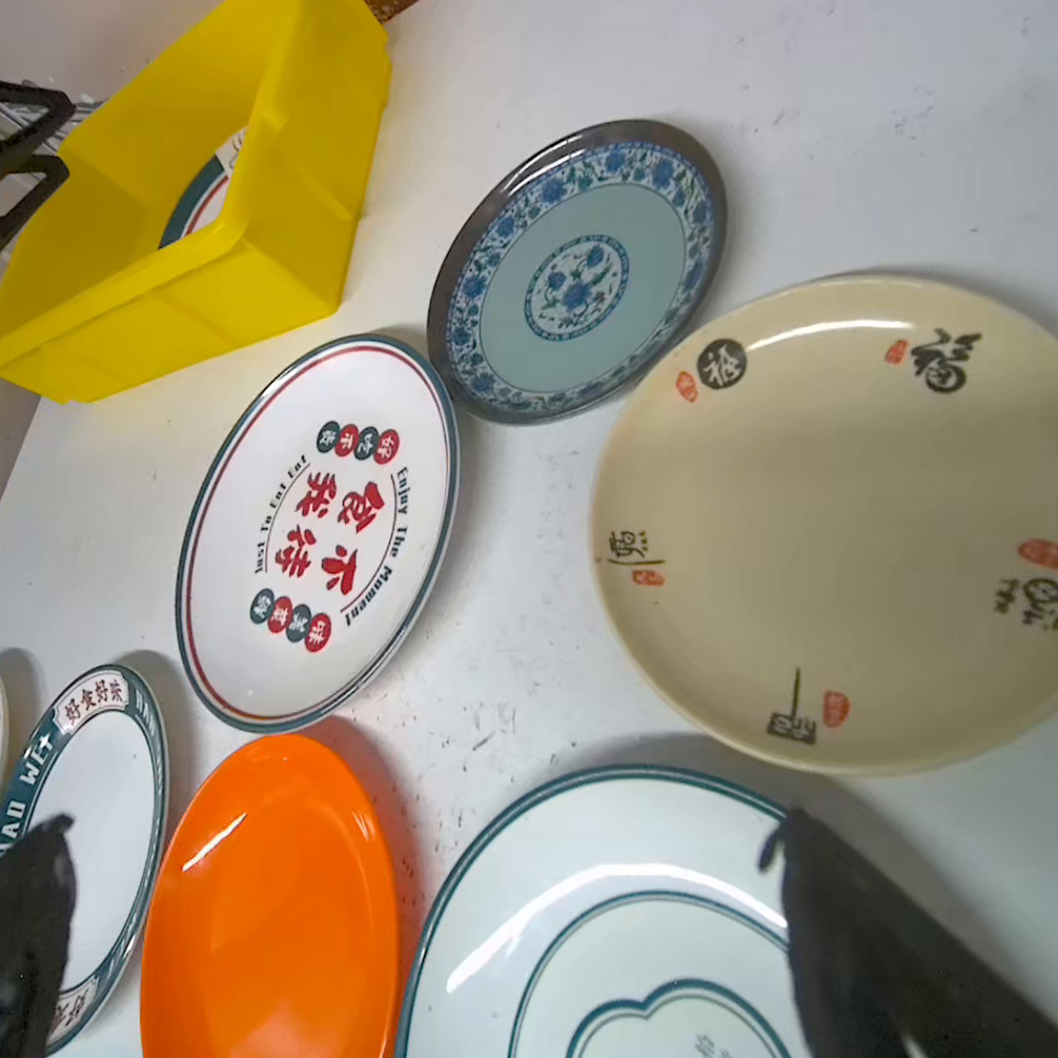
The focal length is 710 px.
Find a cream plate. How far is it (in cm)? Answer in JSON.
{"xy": [870, 490], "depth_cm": 22.9}
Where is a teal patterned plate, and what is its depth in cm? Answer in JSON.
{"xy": [575, 275], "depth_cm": 34.1}
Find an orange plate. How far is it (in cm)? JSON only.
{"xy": [267, 1011], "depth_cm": 29.1}
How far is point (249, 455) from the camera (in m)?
0.437
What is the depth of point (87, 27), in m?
0.663
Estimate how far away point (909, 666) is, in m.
0.204
